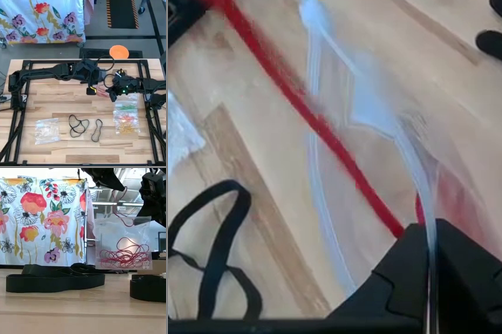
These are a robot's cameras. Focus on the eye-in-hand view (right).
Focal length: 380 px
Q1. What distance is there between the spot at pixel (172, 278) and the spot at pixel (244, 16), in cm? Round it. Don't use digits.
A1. thirty-three centimetres

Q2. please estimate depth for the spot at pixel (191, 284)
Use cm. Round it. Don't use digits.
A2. thirty-seven centimetres

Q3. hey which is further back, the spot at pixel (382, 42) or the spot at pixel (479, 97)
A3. the spot at pixel (382, 42)

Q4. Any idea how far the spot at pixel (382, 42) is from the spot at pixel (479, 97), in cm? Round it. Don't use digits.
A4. twelve centimetres

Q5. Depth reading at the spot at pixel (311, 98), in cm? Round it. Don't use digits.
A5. thirty-nine centimetres

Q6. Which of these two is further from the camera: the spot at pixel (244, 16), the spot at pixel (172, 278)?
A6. the spot at pixel (244, 16)

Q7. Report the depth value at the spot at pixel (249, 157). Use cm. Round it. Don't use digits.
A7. forty centimetres

